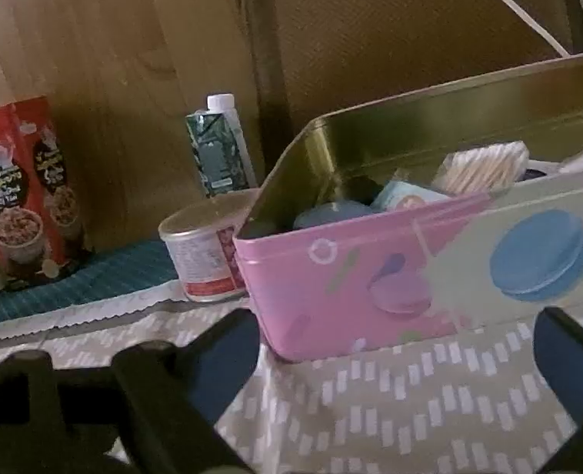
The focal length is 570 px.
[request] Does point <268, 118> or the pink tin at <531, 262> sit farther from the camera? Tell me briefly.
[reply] Point <268, 118>.
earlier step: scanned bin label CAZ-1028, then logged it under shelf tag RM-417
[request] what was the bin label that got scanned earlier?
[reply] CAZ-1028
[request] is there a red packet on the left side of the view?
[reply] yes, there's a red packet at the left edge.
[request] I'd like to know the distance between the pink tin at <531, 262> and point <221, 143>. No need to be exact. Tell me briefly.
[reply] roughly 363 millimetres
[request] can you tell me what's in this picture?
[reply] a big open pink and white container with a few items inside sits on a patterned cloth, with a small tub, a carton, a white-capped bottle and a red packet behind it and dark gripper parts in front.
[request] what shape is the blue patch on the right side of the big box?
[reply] round, like an oval
